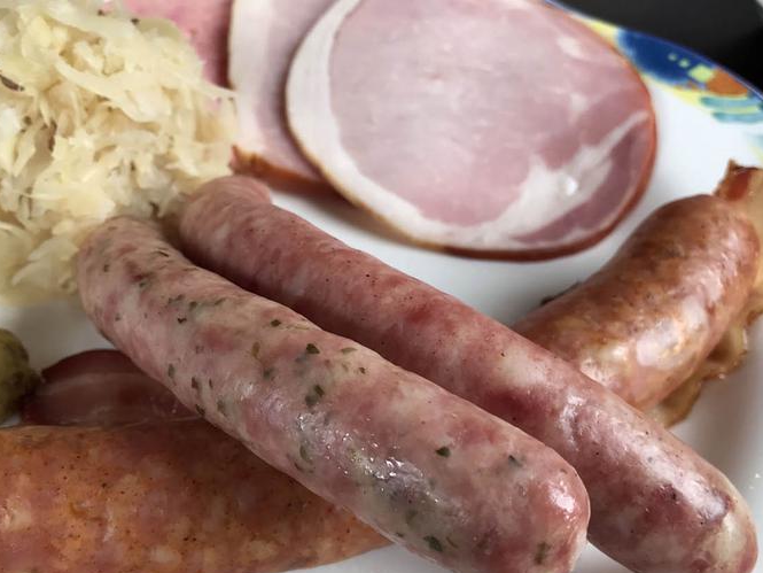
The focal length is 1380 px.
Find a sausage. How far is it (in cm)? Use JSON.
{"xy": [500, 380], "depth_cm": 22.8}
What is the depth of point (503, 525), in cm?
20.1
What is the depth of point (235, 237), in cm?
27.0
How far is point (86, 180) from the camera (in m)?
0.294
